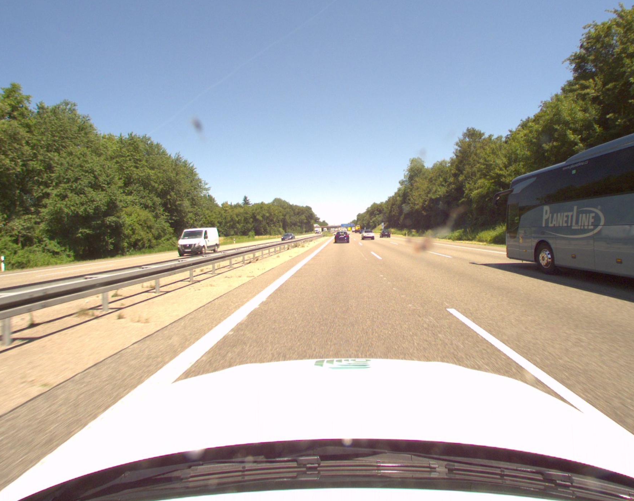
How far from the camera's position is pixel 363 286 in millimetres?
9638

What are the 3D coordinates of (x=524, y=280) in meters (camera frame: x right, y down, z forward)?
(6.07, 0.85, 9.87)

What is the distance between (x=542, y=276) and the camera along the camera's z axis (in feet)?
34.4

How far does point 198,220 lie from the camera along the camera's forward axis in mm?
67240

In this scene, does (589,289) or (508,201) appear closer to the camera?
(589,289)

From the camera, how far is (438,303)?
281 inches

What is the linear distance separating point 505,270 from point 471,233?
93.9 feet

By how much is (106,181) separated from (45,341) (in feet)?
130

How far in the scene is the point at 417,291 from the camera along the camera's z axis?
8.57 metres

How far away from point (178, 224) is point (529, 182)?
57.7 meters

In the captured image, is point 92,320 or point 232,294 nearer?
point 92,320

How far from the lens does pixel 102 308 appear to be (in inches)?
316

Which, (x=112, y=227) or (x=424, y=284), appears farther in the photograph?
(x=112, y=227)

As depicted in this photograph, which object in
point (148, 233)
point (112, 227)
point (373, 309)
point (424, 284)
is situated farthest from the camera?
point (148, 233)

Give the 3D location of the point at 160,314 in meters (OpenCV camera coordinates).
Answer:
(-3.00, 1.21, 7.04)

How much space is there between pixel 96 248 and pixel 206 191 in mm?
36580

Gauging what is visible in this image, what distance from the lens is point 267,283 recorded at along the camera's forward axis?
35.5 feet

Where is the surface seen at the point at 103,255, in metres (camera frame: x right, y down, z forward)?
(-23.72, 0.48, 40.72)

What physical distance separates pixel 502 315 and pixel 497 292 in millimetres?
2385

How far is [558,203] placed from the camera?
9908mm

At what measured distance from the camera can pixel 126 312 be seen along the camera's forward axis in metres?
7.21

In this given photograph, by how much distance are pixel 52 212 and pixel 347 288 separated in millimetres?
37171

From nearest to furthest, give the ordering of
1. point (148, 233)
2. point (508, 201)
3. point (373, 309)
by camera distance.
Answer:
point (373, 309) → point (508, 201) → point (148, 233)
